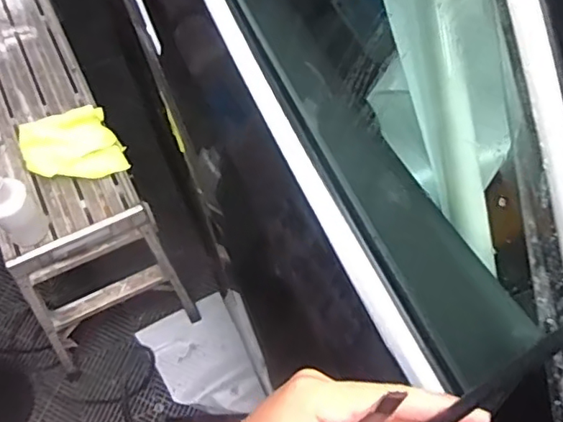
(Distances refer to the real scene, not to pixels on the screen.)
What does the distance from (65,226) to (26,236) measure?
84mm

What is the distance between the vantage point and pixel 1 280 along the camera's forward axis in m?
1.627

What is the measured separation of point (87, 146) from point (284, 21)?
20.28 inches

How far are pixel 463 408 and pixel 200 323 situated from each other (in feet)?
4.560

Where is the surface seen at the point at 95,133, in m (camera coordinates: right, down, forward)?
(-0.425, -0.177, 1.243)

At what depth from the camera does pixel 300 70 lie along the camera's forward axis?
1188 millimetres

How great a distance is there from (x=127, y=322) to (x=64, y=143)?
61.9cm

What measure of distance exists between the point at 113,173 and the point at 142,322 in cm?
57.3

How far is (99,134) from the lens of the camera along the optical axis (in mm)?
1246

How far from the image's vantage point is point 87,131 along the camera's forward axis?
1.237 meters

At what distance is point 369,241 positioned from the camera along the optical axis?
0.608 metres

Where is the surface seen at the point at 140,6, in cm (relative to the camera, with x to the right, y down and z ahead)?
(-23.4, -33.9, 89.9)

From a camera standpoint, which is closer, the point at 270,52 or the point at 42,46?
the point at 270,52

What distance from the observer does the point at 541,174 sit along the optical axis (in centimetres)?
40.8

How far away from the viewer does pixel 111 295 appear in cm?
141.3

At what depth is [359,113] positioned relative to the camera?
1.177m

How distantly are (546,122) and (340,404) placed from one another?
23.4 centimetres

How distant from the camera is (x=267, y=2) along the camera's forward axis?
3.741 feet

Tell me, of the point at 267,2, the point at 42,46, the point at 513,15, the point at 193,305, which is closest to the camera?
the point at 513,15

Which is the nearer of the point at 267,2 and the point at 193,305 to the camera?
the point at 267,2

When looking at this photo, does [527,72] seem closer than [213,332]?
Yes

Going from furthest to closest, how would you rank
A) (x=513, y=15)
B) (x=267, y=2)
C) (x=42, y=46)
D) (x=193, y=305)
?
1. (x=193, y=305)
2. (x=42, y=46)
3. (x=267, y=2)
4. (x=513, y=15)

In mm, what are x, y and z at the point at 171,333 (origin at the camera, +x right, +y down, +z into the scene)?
(-317, 349, 1614)
